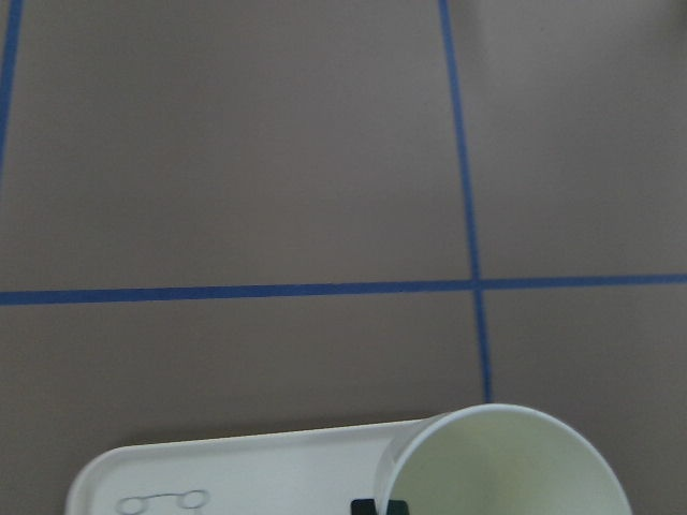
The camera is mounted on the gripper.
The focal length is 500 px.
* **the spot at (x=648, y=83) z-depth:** 51.7 cm.
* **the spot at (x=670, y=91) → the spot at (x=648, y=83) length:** 2.5 cm.
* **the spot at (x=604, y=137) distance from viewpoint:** 48.9 cm.
